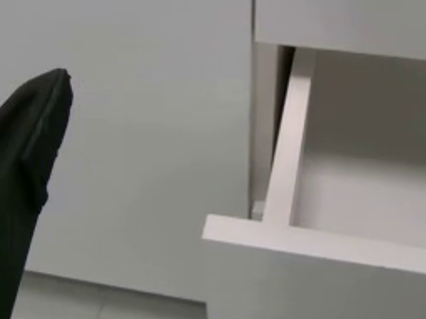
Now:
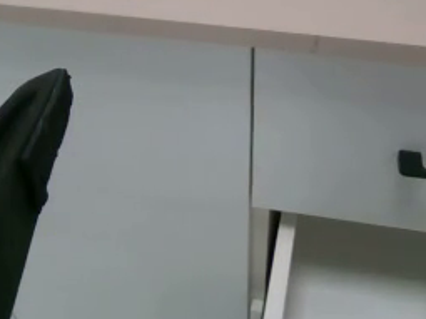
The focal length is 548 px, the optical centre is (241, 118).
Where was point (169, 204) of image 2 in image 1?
[147, 46]
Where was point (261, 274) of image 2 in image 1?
[265, 160]
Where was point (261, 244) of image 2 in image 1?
[267, 105]
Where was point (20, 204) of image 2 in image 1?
on the gripper
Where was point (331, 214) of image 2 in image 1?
[361, 45]
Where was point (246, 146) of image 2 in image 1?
out of view
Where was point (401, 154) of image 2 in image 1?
out of view
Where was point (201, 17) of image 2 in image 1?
out of view
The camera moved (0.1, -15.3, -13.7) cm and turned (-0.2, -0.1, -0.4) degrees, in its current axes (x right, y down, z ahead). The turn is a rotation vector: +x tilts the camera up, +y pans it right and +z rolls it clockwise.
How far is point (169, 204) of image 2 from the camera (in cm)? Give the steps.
Same point in image 1: (147, 46)
Lens distortion: small
With the camera's turn undone = (147, 46) rotated by (0.2, 0.1, 0.4) degrees = (148, 43)
Parallax in y = 43 - 204 = -161 px
Pixels from centre = 43 - 118 = -75 px
Depth = (focal length * move down - pixels from centre * move ahead) / parallax = (548 * (-15.3) - (-75) * (-13.7)) / (-161) = (-8384.4 - 1027.5) / (-161) = -9411.9 / (-161) = 58.5 cm
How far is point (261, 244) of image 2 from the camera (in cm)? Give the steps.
Same point in image 1: (267, 105)
Lens distortion: small
With the camera's turn undone = (267, 105) rotated by (0.2, 0.1, 0.4) degrees = (268, 103)
Parallax in y = 103 - 244 = -141 px
Pixels from centre = 103 - 118 = -15 px
Depth = (focal length * move down - pixels from centre * move ahead) / parallax = (548 * (-15.3) - (-15) * (-13.7)) / (-141) = (-8384.4 - 205.5) / (-141) = -8589.9 / (-141) = 60.9 cm
